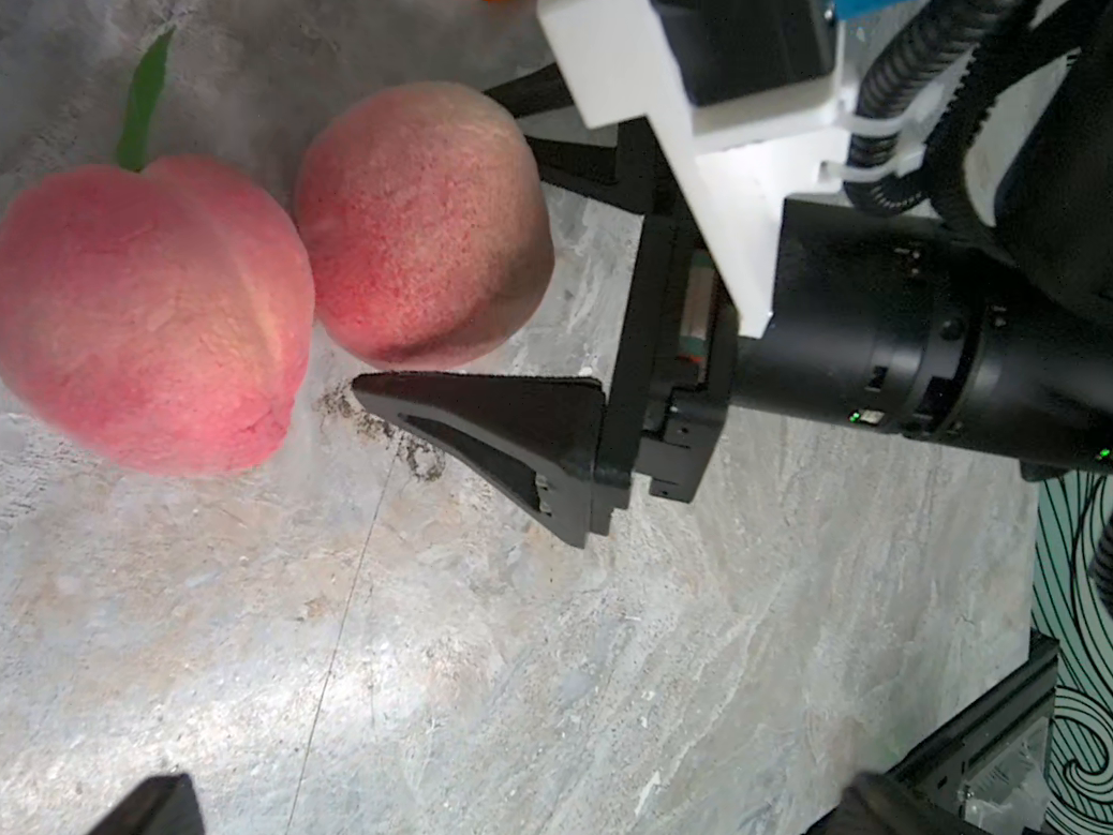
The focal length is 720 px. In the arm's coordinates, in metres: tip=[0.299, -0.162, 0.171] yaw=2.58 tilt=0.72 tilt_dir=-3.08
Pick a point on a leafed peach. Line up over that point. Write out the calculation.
Leafed peach: pixel (144, 314)
Spot straight below the gripper: (206, 534)
Offset right in the image ≈ -0.026 m
Offset up in the image ≈ 0.063 m
Image right, in the arm's axes = (cos(yaw), sin(yaw)) = (cos(2.58), sin(2.58)) = (-0.846, 0.533)
Image up, in the arm's axes = (-sin(yaw), cos(yaw)) = (-0.533, -0.846)
Move = offset right × image right + offset up × image up = -0.026 × (-0.846, 0.533) + 0.063 × (-0.533, -0.846) = (-0.012, -0.067) m
Goal = tip + move = (0.299, -0.162) + (-0.012, -0.067) = (0.287, -0.229) m
Distance to move = √((-0.012)² + (-0.067)²) = 0.068 m
Lined up to begin with (within 0.02 m)? 0.068 ≥ 0.02, so no
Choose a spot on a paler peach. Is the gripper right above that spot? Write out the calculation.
Paler peach: pixel (423, 223)
Spot straight below the gripper: (206, 534)
Offset right in the image ≈ 0.043 m
Offset up in the image ≈ 0.087 m
Image right, in the arm's axes = (cos(yaw), sin(yaw)) = (cos(2.58), sin(2.58)) = (-0.846, 0.533)
Image up, in the arm's axes = (-sin(yaw), cos(yaw)) = (-0.533, -0.846)
Move = offset right × image right + offset up × image up = 0.043 × (-0.846, 0.533) + 0.087 × (-0.533, -0.846) = (-0.083, -0.051) m
Goal = tip + move = (0.299, -0.162) + (-0.083, -0.051) = (0.216, -0.213) m
Distance to move = √((-0.083)² + (-0.051)²) = 0.097 m
Lined up (within 0.02 m)? 0.097 ≥ 0.02, so no
